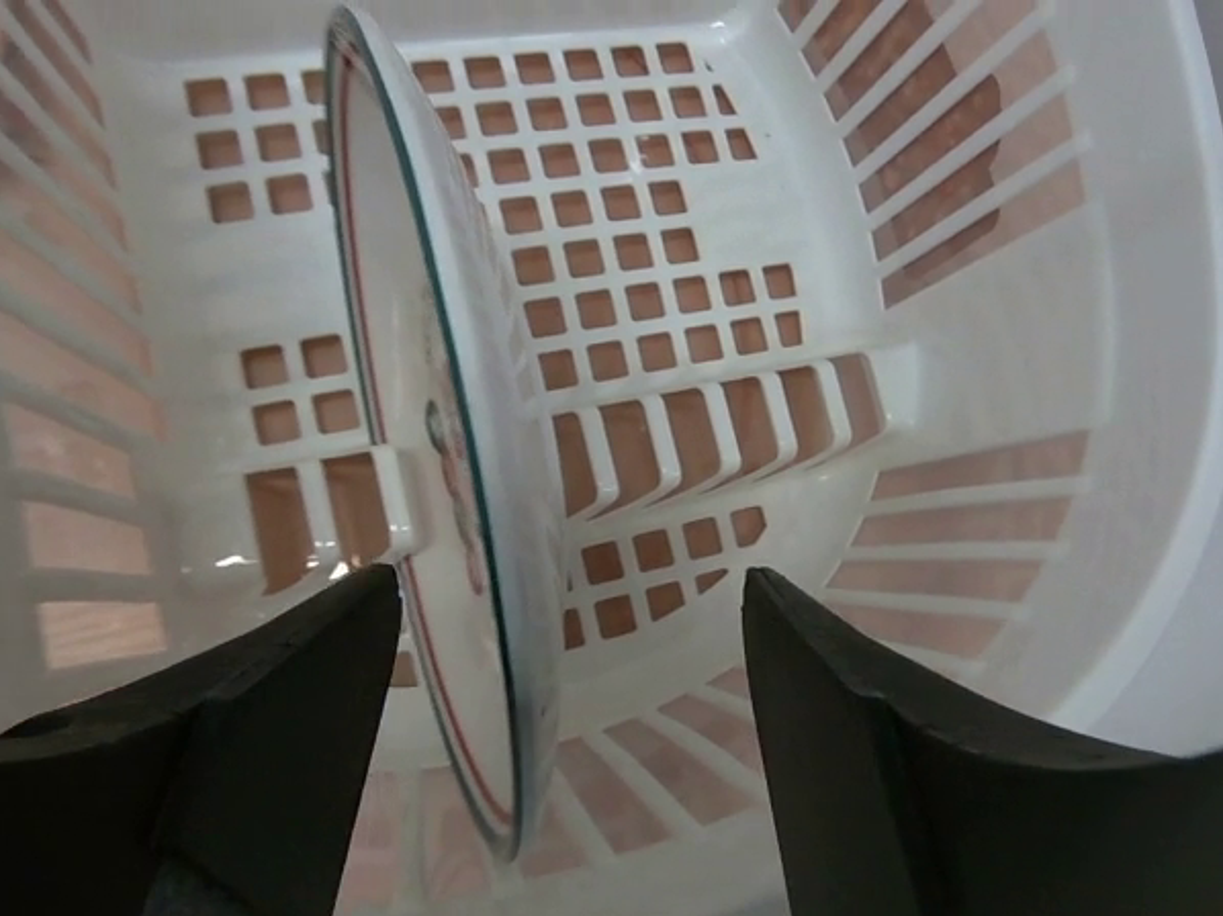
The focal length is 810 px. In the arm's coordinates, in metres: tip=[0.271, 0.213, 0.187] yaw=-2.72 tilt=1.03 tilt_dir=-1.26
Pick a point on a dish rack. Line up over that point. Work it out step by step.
Dish rack: at (990, 409)
Where the gripper would land: (508, 597)
Offset right in the image ≈ 0.159 m
Offset up in the image ≈ 0.064 m
Image right, in the arm's axes = (cos(yaw), sin(yaw)) = (cos(-2.72), sin(-2.72)) = (-0.912, -0.409)
Image up, in the arm's axes = (-sin(yaw), cos(yaw)) = (0.409, -0.912)
Move = offset right × image right + offset up × image up = 0.159 × (-0.912, -0.409) + 0.064 × (0.409, -0.912) = (-0.119, -0.123) m
Goal = tip + move = (0.271, 0.213) + (-0.119, -0.123) = (0.152, 0.090) m
Length of the move = √((-0.119)² + (-0.123)²) = 0.171 m
Already lined up (within 0.02 m)? 0.171 ≥ 0.02, so no
